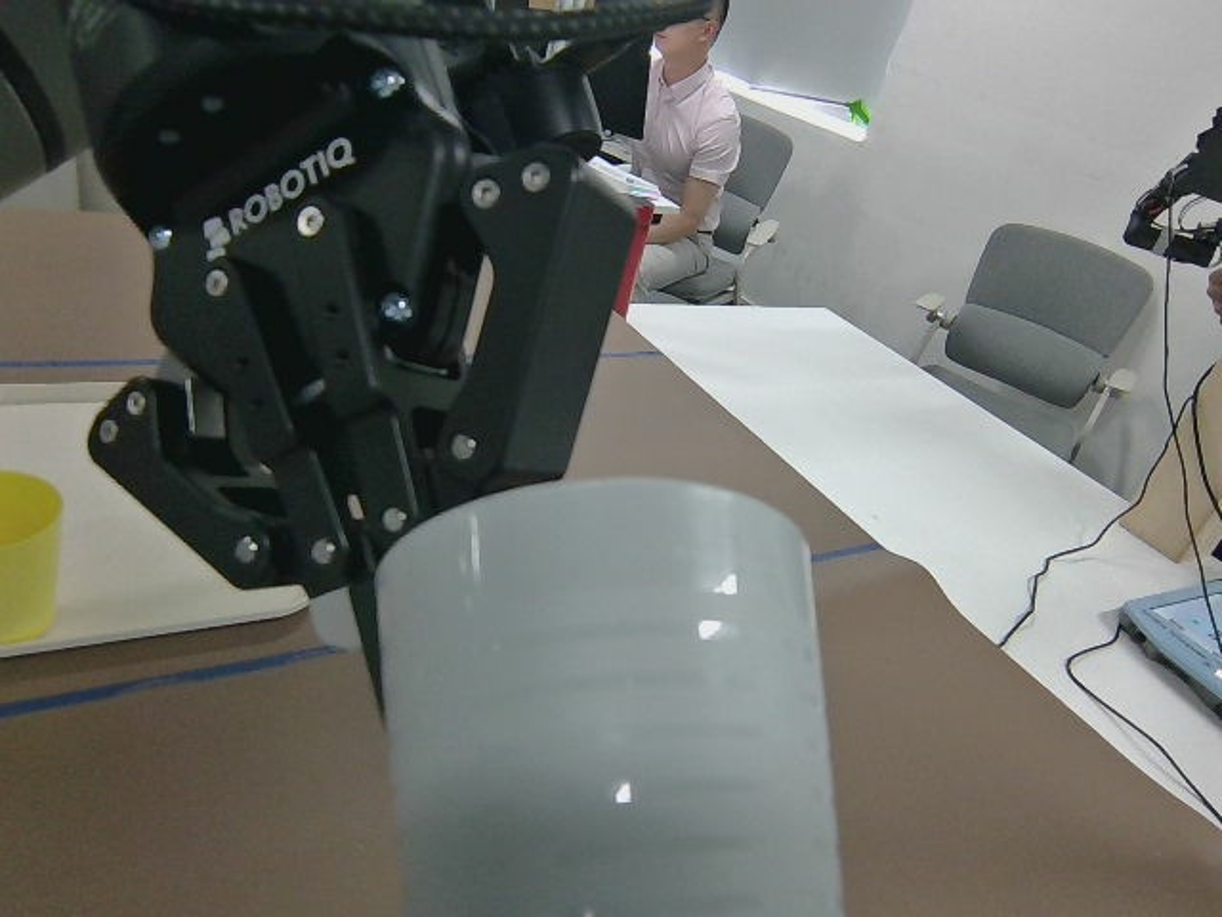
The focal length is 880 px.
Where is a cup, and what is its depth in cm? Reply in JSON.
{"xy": [604, 679], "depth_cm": 12.5}
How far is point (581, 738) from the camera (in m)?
0.123
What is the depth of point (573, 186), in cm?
16.7
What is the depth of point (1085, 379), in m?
2.384
